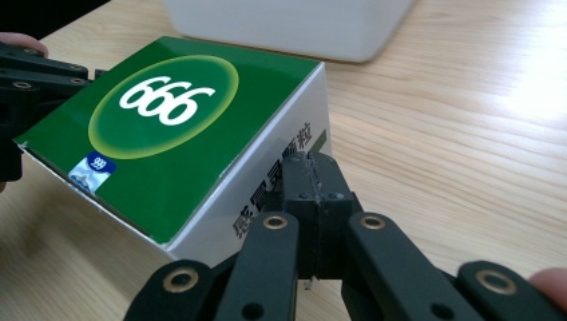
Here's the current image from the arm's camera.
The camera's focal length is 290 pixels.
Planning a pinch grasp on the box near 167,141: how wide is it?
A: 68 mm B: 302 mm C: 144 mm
A
